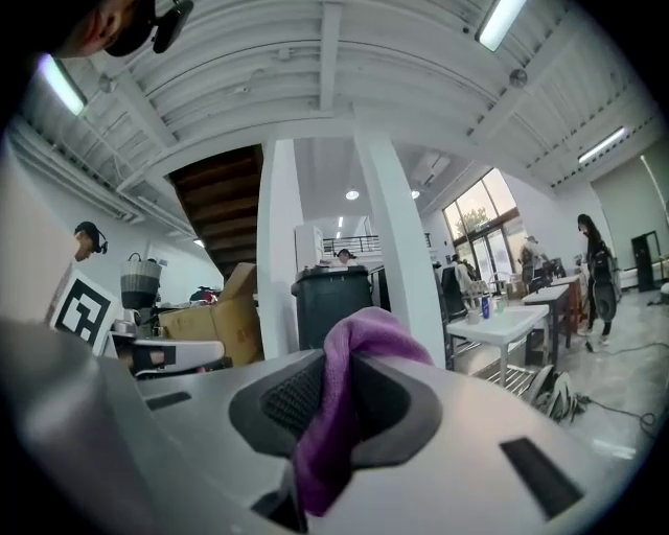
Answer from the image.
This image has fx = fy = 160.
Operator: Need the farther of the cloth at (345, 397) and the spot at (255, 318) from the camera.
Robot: The spot at (255, 318) is deeper.
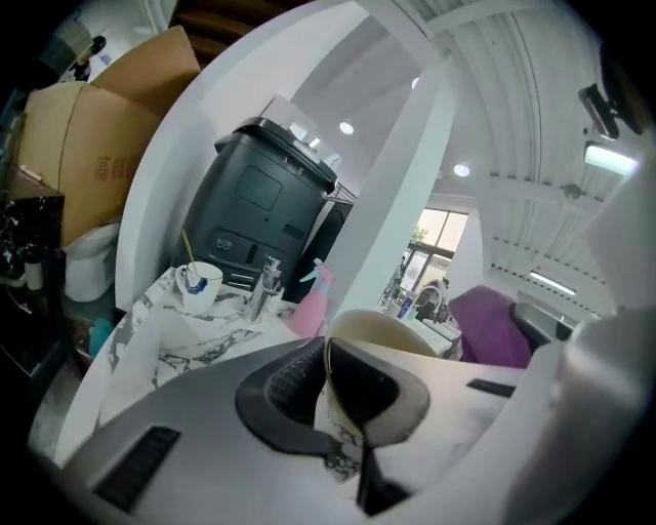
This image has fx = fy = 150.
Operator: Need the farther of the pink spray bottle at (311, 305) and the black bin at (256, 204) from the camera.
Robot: The black bin is deeper.
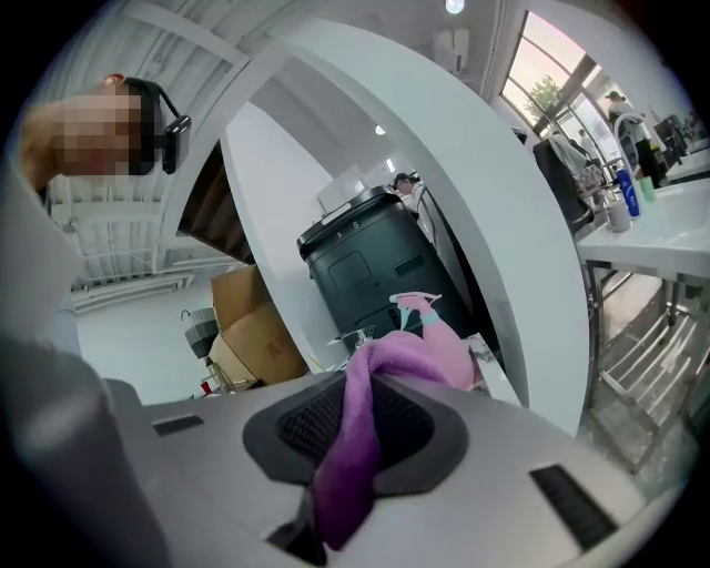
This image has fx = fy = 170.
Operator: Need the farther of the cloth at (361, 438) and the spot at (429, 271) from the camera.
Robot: The spot at (429, 271) is deeper.
